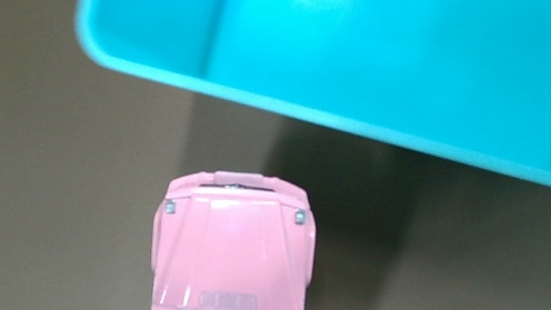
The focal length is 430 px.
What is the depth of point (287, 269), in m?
0.12
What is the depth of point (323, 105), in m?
0.22
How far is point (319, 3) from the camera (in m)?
0.21
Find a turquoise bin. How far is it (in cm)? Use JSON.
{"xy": [457, 47], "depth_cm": 20.8}
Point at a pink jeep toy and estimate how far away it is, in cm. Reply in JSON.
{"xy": [234, 232], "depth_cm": 12.3}
